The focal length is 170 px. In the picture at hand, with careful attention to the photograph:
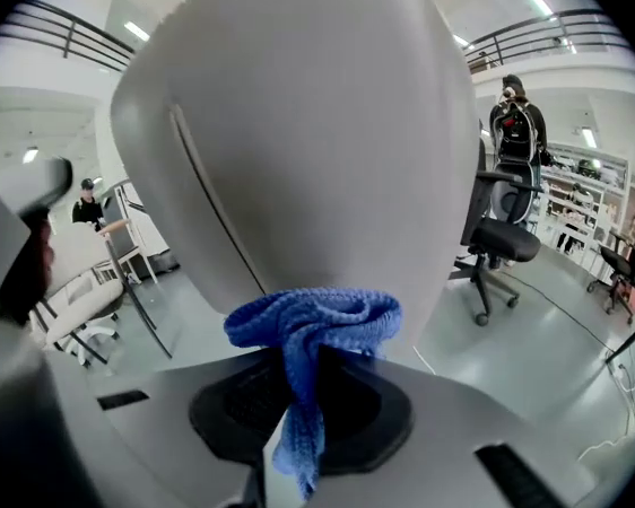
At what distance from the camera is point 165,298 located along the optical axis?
1059 millimetres

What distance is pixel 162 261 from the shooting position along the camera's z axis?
132.5 cm

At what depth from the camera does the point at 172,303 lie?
102.1 cm

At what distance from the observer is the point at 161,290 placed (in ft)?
3.750

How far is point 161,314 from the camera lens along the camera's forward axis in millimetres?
906

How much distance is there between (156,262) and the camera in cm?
129.7

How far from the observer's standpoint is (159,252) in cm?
131.9

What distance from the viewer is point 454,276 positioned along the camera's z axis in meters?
0.877
